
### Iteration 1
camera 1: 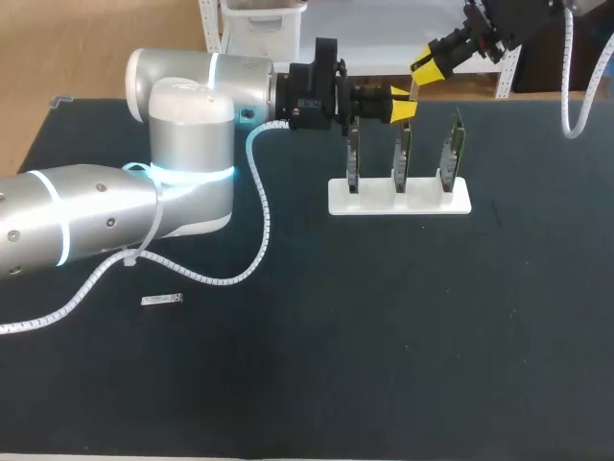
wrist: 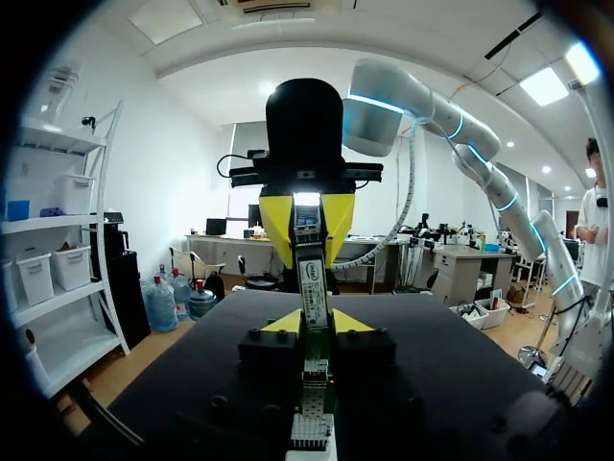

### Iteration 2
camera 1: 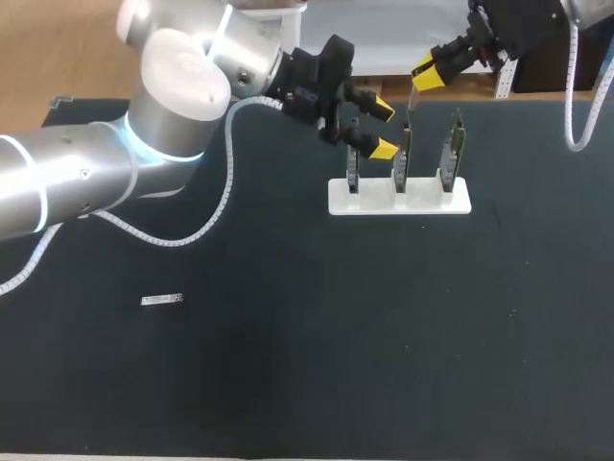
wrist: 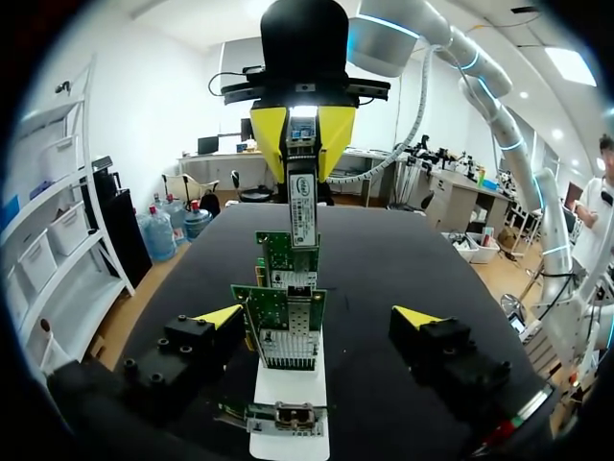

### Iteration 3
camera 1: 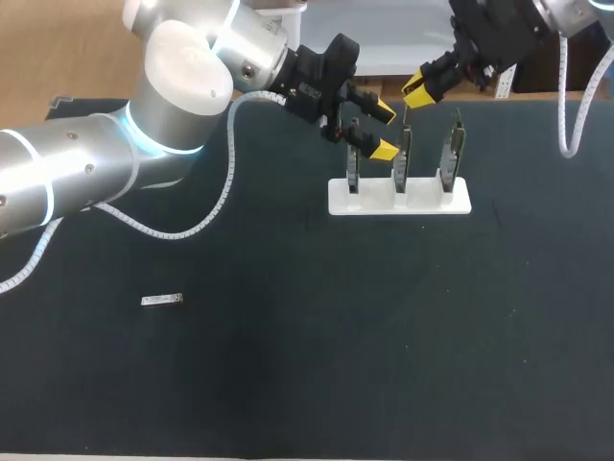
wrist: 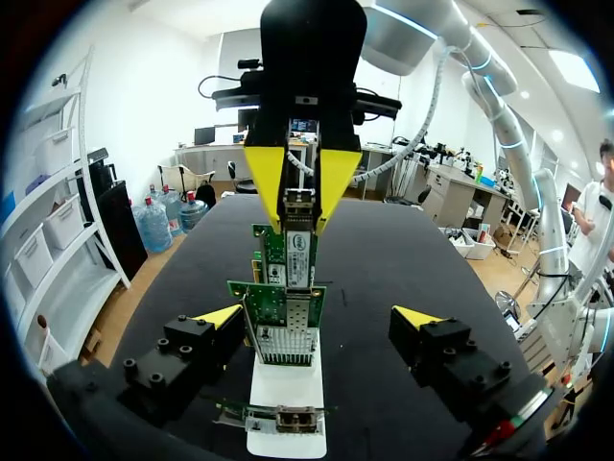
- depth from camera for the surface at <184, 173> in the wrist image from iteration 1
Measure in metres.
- 2.19 metres from the camera.
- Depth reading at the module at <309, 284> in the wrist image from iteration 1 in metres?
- Depth: 0.10 metres.
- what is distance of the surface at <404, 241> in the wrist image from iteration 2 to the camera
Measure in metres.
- Approximately 0.49 metres.
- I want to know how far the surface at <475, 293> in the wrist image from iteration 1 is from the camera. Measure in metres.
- Roughly 1.55 metres.
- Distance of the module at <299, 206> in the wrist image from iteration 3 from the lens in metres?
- It's roughly 0.09 metres from the lens.
